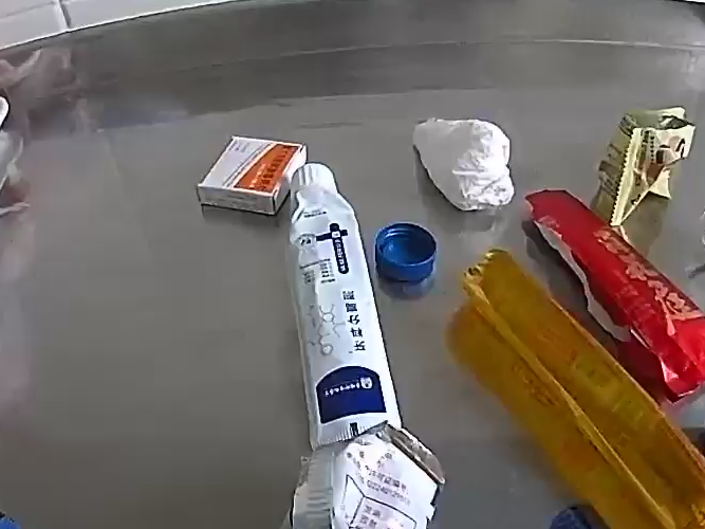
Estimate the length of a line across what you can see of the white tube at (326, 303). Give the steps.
Actual size ≈ 3.8 cm
Opposite edges: (296, 310), (373, 293)
Apparent size = √((373 - 296)² + (310 - 293)²) = 79 px
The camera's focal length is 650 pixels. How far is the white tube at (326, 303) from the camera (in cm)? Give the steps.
Depth = focal length × actual size / apparent size = 650 × 3.8 / 79 = 31.3 cm
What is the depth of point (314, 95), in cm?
45.8
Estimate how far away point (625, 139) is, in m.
0.315
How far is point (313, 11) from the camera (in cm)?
47.3
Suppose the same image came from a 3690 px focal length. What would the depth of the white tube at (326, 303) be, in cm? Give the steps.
Depth = focal length × actual size / apparent size = 3690 × 3.8 / 79 = 177.5 cm
